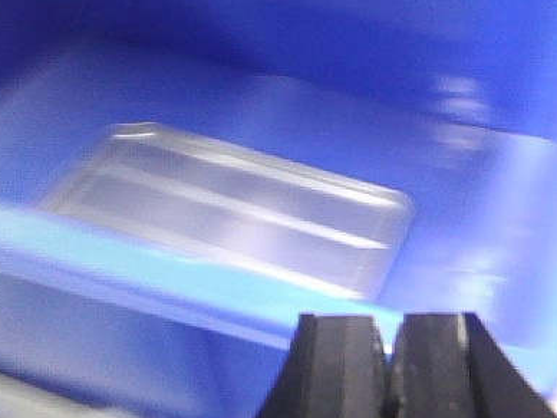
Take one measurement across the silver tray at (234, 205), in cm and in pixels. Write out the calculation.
Actual size ≈ 24.1 cm
Opposite edges: (85, 163), (396, 251)
Size in pixels = √((396 - 85)² + (251 - 163)²) = 323 px
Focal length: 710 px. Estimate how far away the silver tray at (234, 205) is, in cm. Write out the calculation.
Distance = focal length × actual size / size in pixels = 710 × 24.1 / 323 = 53.0 cm
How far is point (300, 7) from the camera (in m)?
0.556
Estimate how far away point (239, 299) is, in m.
0.251
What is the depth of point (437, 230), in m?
0.495
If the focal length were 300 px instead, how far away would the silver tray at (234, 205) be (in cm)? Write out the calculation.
Distance = focal length × actual size / size in pixels = 300 × 24.1 / 323 = 22.4 cm
